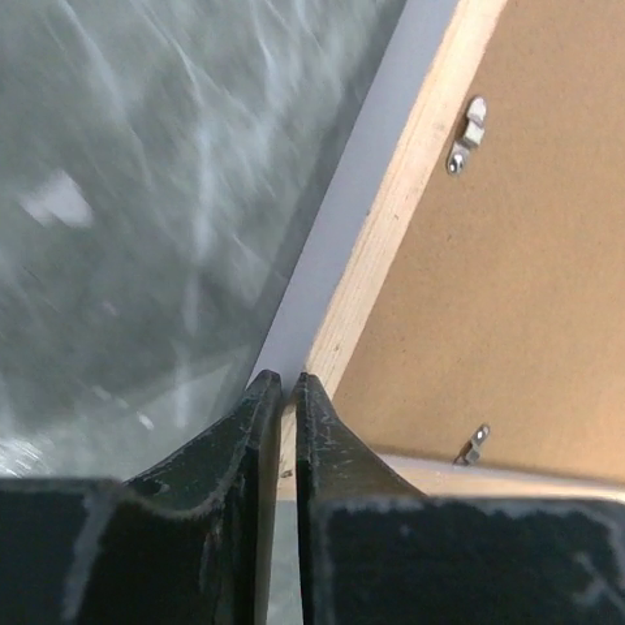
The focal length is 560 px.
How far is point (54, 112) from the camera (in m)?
0.115
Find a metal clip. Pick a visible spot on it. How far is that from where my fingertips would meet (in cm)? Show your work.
Where the fingertips would meet: at (289, 382), depth ≈ 14.9 cm
Metal clip: at (465, 143), depth ≈ 16.6 cm
Ahead = object depth - fingertip depth = 16.6 - 14.9 = 1.7 cm
Right of the fingertips ≈ 5.1 cm
Down from the fingertips ≈ -6.8 cm
Distance = √(ahead² + right² + down²) = √(1.7² + 5.1² + (-6.8)²) = 8.7 cm
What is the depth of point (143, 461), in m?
0.155
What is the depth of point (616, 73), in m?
0.194
